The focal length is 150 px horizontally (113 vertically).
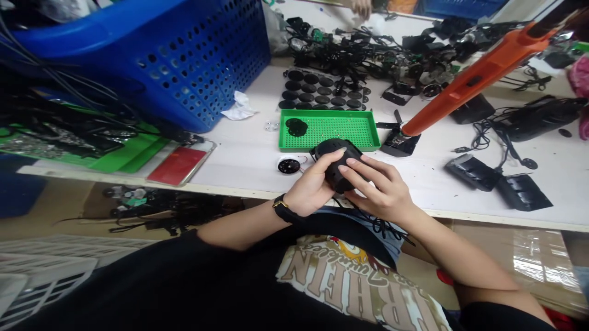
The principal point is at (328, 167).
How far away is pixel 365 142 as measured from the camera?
39.4 centimetres

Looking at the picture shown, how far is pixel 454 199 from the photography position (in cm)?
36.1

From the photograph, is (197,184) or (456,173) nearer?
(197,184)

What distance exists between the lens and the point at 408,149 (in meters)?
0.363

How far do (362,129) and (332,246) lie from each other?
36.2 cm

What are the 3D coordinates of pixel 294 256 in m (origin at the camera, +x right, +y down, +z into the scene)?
(-0.044, 0.152, 0.190)

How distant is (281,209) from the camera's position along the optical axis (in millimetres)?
204

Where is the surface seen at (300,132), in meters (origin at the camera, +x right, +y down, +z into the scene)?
(-0.073, -0.120, 0.386)

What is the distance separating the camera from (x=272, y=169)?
351 mm

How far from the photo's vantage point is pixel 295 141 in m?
0.376

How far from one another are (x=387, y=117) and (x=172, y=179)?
61.4cm

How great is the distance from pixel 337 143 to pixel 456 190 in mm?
353

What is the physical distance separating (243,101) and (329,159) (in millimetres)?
339

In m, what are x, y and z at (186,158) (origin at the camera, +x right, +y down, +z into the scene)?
(-0.365, -0.031, 0.382)

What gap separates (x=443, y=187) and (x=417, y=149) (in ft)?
0.466

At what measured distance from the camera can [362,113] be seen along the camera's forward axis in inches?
16.57

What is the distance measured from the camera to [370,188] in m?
0.185

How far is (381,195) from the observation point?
0.186 meters

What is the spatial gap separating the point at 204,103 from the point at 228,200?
2.150ft
